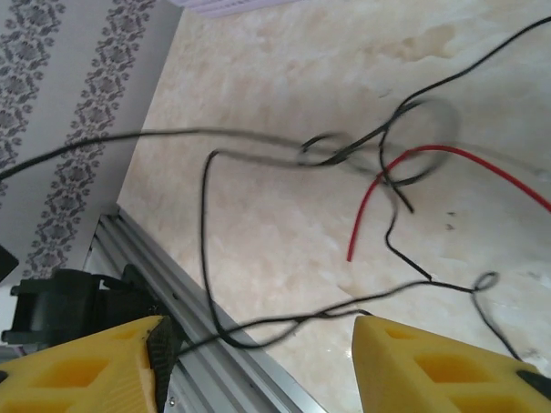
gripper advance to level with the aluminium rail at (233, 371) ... 0.16 m.
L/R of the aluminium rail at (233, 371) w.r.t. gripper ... Left.
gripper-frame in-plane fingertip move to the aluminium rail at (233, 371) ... Left by 0.02 m / down by 0.22 m.
